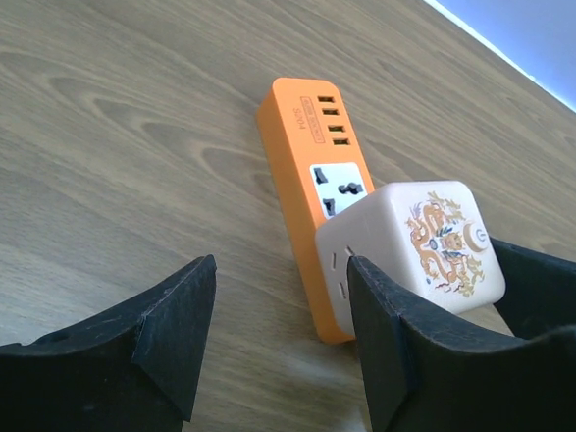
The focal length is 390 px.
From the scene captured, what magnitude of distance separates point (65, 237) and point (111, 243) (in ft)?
0.065

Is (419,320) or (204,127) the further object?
(204,127)

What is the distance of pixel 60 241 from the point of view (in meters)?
0.179

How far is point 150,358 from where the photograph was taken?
85 mm

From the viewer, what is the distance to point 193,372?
0.392 feet

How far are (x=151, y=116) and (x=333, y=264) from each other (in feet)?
0.443

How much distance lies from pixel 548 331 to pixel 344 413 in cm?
10.7

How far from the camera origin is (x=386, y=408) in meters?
0.091

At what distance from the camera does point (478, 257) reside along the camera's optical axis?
0.157 meters

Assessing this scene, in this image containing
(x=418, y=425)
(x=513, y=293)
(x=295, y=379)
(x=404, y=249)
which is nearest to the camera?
(x=418, y=425)

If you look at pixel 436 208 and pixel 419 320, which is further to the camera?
pixel 436 208

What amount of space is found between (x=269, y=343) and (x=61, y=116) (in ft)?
0.526

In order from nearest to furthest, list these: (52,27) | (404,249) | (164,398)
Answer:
1. (164,398)
2. (404,249)
3. (52,27)

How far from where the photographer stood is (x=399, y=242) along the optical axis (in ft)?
0.472

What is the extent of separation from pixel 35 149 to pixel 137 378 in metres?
0.160

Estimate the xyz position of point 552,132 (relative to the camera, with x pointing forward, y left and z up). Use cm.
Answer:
(42.6, -30.1, 9.5)

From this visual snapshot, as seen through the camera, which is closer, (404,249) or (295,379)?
(404,249)

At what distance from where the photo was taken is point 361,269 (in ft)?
0.416

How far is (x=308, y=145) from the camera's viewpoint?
0.222 m

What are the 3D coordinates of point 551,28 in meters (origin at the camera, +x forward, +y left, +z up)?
(0.426, -0.298, 0.211)

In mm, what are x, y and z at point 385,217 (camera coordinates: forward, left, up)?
(149, -38, -1)

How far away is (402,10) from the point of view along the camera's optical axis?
391 millimetres
